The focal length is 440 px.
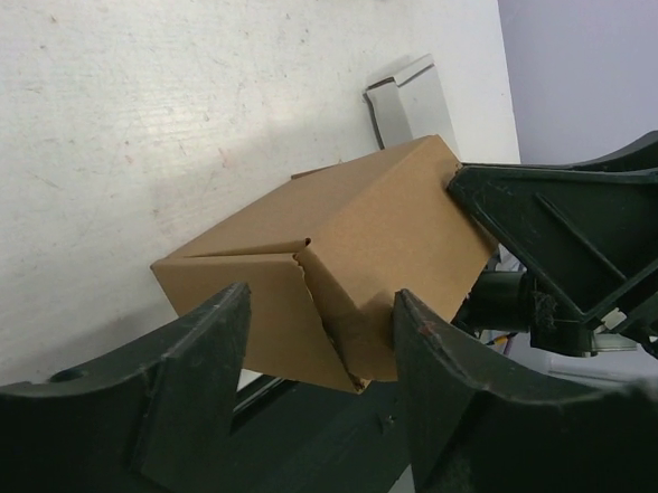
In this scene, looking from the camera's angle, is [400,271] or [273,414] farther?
[273,414]

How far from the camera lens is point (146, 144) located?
209 mm

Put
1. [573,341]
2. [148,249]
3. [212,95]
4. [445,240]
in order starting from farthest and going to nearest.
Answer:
[573,341] → [212,95] → [148,249] → [445,240]

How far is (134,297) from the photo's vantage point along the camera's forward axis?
202 mm

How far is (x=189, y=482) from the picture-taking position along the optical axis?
0.292ft

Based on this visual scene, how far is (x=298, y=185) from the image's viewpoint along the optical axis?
0.25 meters

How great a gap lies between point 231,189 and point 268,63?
0.282ft

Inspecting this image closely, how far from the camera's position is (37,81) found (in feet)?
0.57

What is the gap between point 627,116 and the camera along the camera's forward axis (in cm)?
59.6

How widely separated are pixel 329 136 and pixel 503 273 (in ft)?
0.83

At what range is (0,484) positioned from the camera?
4.4cm

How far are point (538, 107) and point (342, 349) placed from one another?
64.4 centimetres

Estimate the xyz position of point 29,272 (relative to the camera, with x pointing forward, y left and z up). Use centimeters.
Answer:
(17.1, 11.7, -1.0)

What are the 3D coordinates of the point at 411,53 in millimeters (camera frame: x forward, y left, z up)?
(404, -76, 179)

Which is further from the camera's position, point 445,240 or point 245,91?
point 245,91

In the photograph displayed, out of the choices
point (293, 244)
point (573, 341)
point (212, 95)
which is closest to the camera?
point (293, 244)

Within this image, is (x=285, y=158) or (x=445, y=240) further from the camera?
(x=285, y=158)

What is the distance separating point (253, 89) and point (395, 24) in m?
0.19

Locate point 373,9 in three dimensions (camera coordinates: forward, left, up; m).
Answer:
(0.358, -0.036, 0.195)

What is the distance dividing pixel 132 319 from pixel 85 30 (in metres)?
0.13

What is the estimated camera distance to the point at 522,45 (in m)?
0.65

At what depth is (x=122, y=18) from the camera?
20.2cm

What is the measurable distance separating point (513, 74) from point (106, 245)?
0.66 meters
